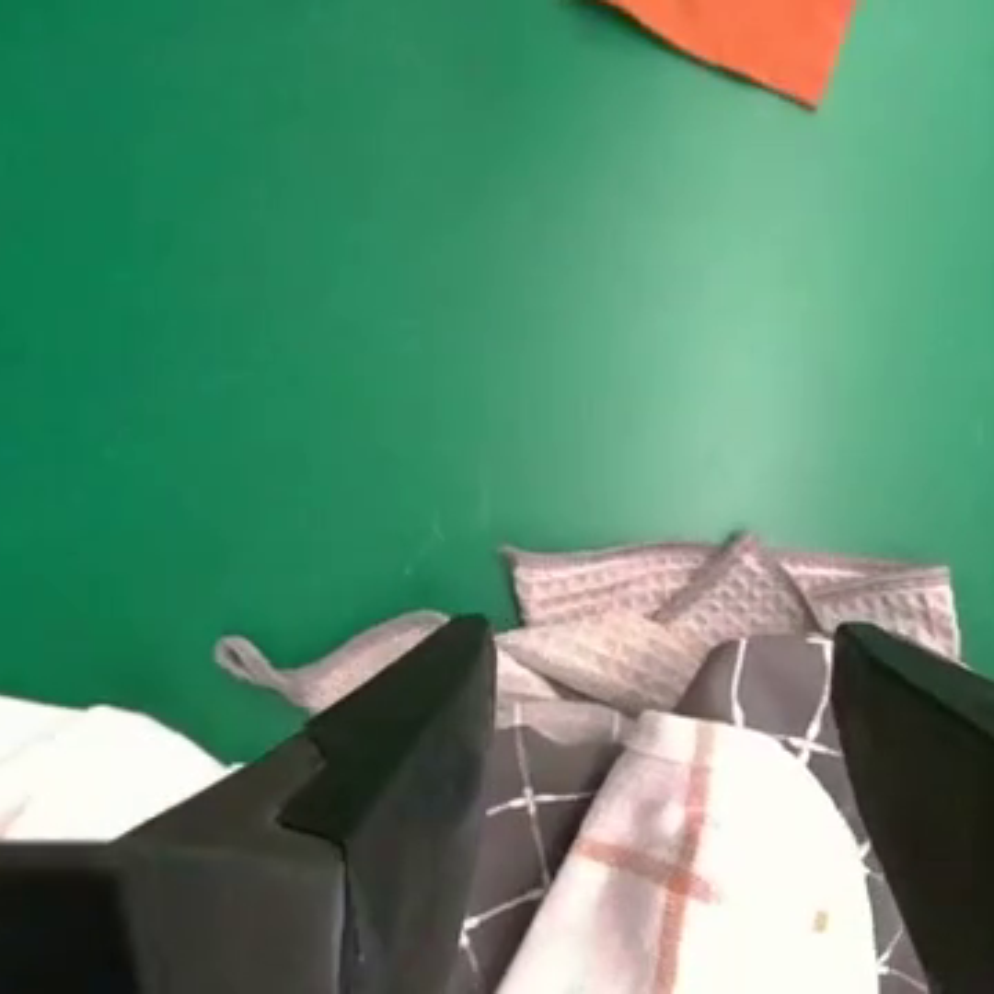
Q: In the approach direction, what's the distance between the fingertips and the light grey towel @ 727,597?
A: ~21.2cm
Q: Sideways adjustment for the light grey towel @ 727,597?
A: right: 4.4cm
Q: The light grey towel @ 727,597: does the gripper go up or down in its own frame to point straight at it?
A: down
